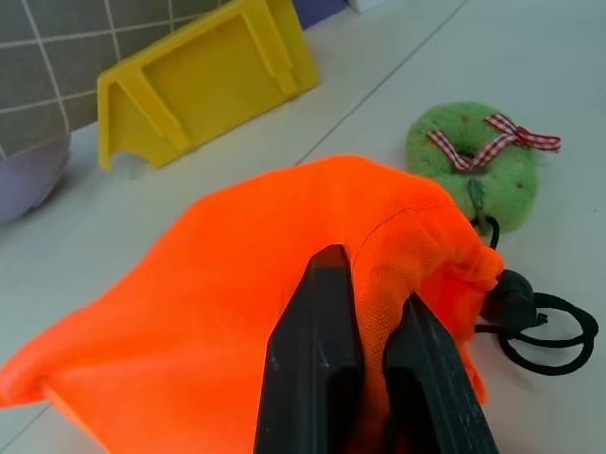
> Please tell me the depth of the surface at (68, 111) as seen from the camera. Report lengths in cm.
25.8cm.
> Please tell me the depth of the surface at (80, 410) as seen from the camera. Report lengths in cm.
16.2cm.
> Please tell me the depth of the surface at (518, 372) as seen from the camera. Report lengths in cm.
12.2cm.
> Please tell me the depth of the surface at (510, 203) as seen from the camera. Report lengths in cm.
15.3cm.
